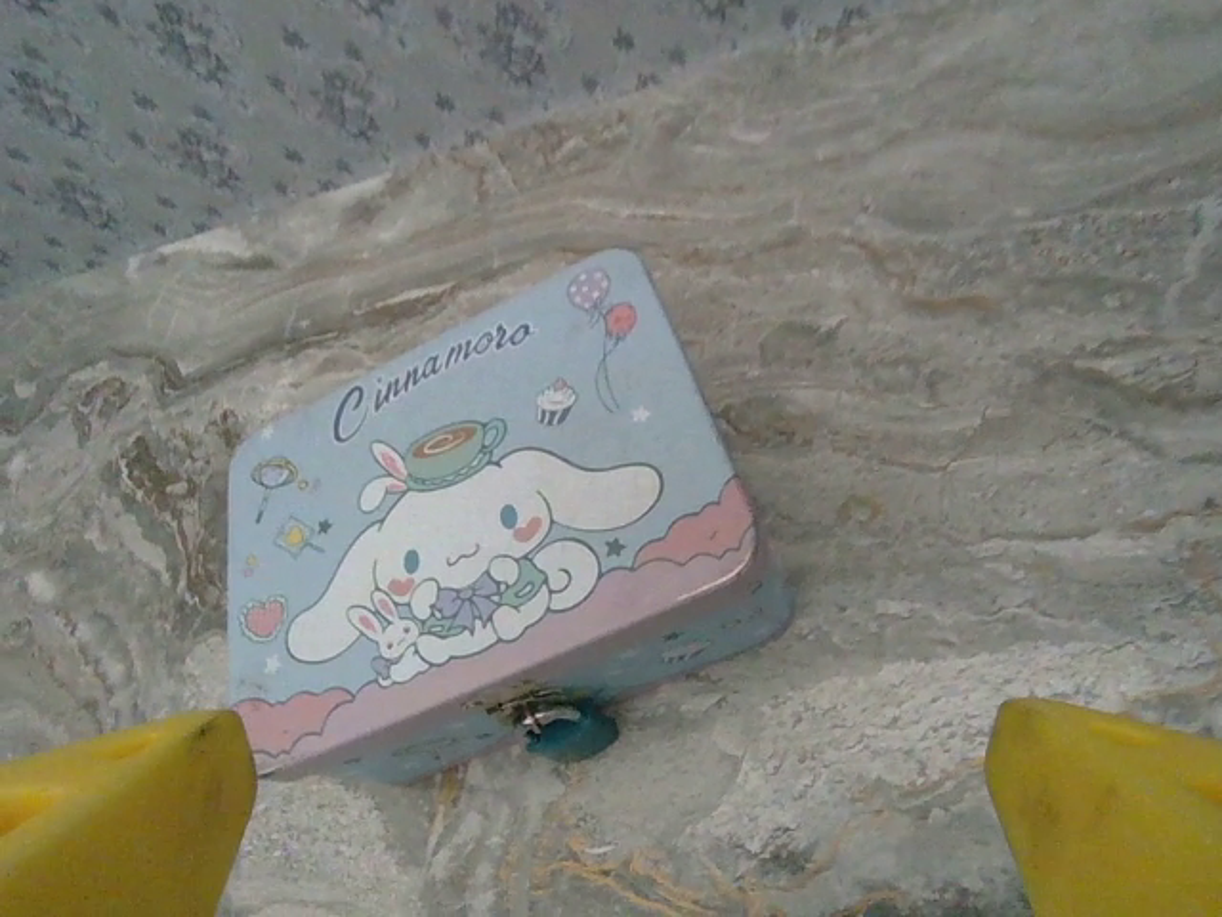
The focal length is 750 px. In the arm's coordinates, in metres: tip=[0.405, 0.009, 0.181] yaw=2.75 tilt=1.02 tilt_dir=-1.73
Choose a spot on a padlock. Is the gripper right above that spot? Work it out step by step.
Padlock: at (562, 728)
Where the gripper would land: (812, 829)
Offset right in the picture ≈ -0.071 m
Offset up in the picture ≈ 0.030 m
Picture right, in the arm's axes = (cos(yaw), sin(yaw)) = (cos(2.75), sin(2.75)) = (-0.924, 0.382)
Picture up, in the arm's axes = (-sin(yaw), cos(yaw)) = (-0.382, -0.924)
Move = offset right × picture right + offset up × picture up = -0.071 × (-0.924, 0.382) + 0.030 × (-0.382, -0.924) = (0.054, -0.055) m
New position = tip + move = (0.405, 0.009) + (0.054, -0.055) = (0.459, -0.046) m
Length of the move = √(0.054² + (-0.055)²) = 0.077 m
Lined up (within 0.02 m)? 0.077 ≥ 0.02, so no
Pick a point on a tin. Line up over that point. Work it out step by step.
Tin: at (478, 507)
Where the gripper would land: (812, 829)
Offset right in the picture ≈ -0.078 m
Offset up in the picture ≈ 0.088 m
Picture right, in the arm's axes = (cos(yaw), sin(yaw)) = (cos(2.75), sin(2.75)) = (-0.924, 0.382)
Picture up, in the arm's axes = (-sin(yaw), cos(yaw)) = (-0.382, -0.924)
Move = offset right × picture right + offset up × picture up = -0.078 × (-0.924, 0.382) + 0.088 × (-0.382, -0.924) = (0.038, -0.111) m
New position = tip + move = (0.405, 0.009) + (0.038, -0.111) = (0.443, -0.102) m
Length of the move = √(0.038² + (-0.111)²) = 0.117 m
Lined up to begin with (within 0.02 m)? 0.117 ≥ 0.02, so no
